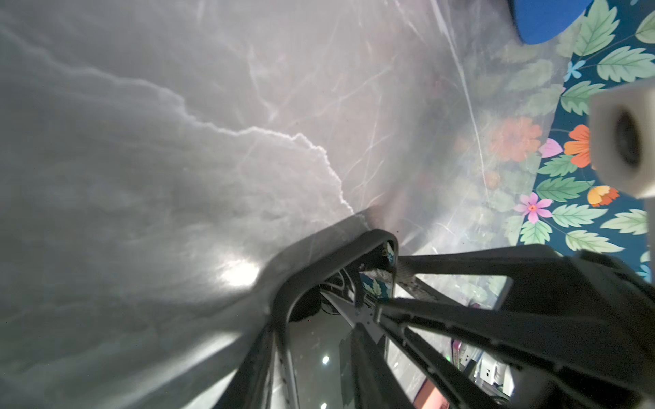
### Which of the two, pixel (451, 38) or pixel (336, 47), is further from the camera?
pixel (451, 38)

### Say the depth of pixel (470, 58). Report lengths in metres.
approximately 0.153 meters

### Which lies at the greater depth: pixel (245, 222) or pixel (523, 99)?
pixel (523, 99)

